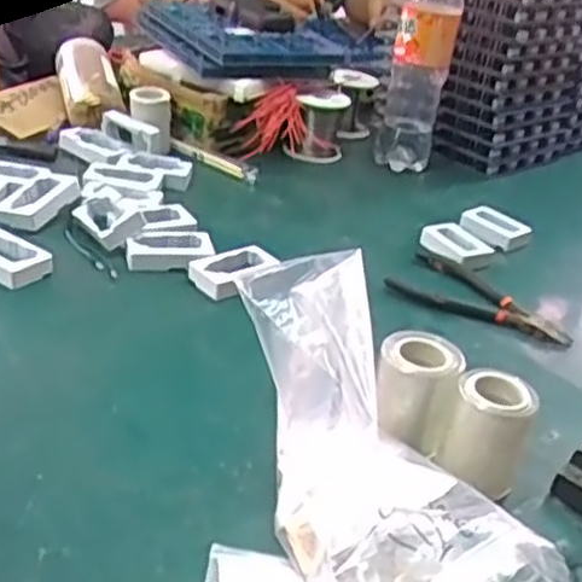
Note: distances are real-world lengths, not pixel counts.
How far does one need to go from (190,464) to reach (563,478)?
226 mm

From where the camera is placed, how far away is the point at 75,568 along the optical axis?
415 mm

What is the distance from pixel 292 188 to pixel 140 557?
51.8 cm

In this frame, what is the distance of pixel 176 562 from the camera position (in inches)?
16.74

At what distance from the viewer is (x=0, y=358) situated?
21.88 inches

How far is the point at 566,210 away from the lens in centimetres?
93.3

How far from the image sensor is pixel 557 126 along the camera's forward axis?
1.065 m

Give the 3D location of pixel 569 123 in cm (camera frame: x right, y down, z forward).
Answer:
(35.7, -21.4, 108.7)

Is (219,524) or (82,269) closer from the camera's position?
(219,524)

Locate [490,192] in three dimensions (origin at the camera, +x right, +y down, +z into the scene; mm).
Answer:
(217, -106, 918)

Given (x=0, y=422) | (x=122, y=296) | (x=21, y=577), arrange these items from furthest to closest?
(x=122, y=296)
(x=0, y=422)
(x=21, y=577)

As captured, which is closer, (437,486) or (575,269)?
(437,486)

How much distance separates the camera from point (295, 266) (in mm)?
474

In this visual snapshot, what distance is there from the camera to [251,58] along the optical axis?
2.867ft

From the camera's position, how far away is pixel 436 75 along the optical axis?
92.4cm

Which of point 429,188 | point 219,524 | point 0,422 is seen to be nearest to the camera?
point 219,524

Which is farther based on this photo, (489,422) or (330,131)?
(330,131)

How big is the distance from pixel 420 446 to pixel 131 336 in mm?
219

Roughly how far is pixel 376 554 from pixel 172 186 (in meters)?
0.537

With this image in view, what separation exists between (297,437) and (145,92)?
0.501m

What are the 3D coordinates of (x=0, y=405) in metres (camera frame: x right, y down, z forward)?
(-0.175, 0.069, 0.511)

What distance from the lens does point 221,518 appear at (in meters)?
0.455

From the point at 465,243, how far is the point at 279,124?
9.39 inches
